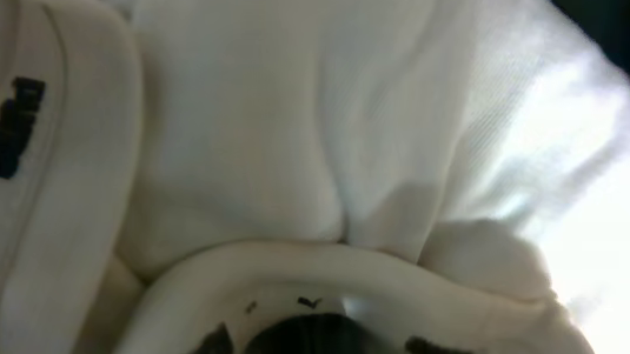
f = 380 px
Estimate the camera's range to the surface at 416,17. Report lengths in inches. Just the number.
3.3
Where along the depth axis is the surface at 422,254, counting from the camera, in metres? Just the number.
0.096
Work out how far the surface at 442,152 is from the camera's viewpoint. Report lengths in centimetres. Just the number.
8.8
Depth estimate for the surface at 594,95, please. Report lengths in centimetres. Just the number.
8.7
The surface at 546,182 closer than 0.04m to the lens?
No.
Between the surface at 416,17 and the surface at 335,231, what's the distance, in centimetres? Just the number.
5.1
